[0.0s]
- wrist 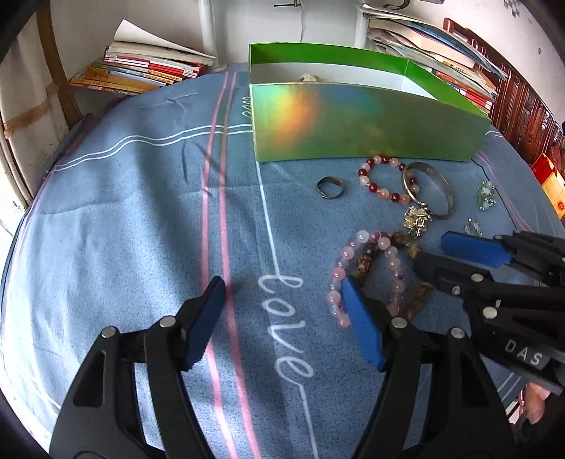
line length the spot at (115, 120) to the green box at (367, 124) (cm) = 39.9
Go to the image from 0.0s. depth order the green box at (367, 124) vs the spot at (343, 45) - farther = spot at (343, 45)
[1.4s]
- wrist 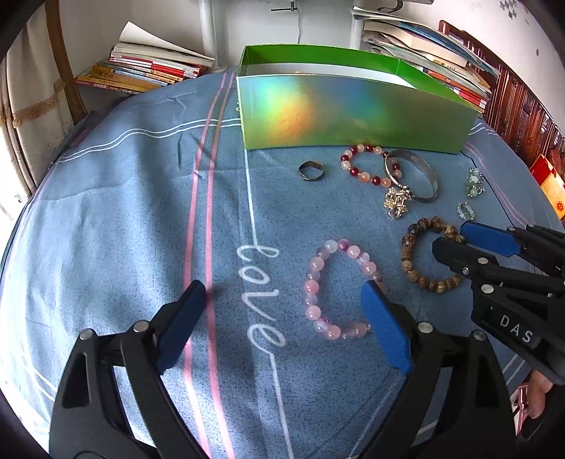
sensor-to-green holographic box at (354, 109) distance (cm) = 16.4
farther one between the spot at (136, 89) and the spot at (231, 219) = spot at (136, 89)
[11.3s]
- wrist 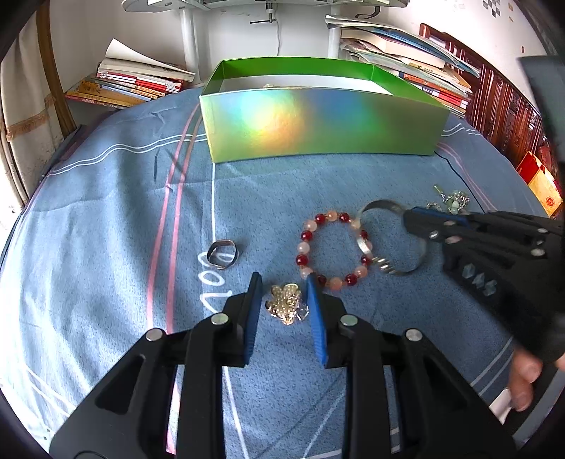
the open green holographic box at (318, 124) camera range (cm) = 18.5
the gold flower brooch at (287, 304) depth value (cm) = 11.8
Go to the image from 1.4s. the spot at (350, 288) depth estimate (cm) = 12.1
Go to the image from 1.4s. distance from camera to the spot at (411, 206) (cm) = 15.8
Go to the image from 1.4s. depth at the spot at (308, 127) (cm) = 17.9
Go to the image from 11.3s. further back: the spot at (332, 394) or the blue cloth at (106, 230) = blue cloth at (106, 230)
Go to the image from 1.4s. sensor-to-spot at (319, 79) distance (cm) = 14.0
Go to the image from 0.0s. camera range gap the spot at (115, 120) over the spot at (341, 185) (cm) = 10.0
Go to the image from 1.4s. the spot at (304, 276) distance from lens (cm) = 12.6
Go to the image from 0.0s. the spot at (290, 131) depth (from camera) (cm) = 15.8
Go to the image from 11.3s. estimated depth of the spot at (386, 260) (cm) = 14.2
